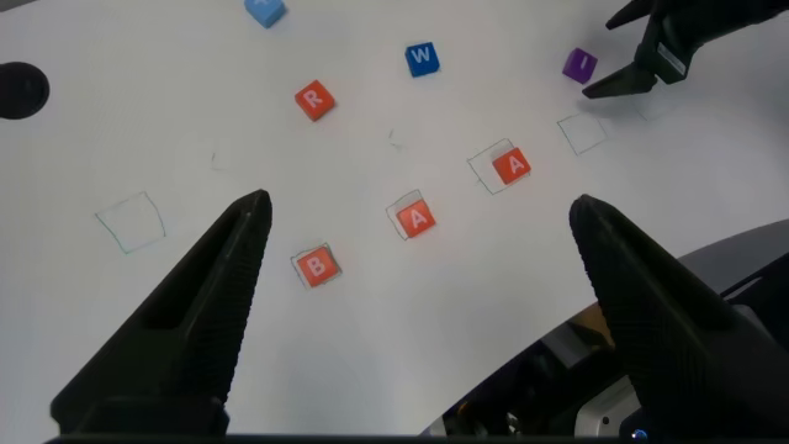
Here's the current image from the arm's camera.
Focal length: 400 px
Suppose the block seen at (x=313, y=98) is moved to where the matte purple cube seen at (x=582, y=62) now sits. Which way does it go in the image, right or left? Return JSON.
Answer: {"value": "right"}
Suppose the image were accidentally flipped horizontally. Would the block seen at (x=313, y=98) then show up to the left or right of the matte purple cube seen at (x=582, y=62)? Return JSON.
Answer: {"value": "right"}
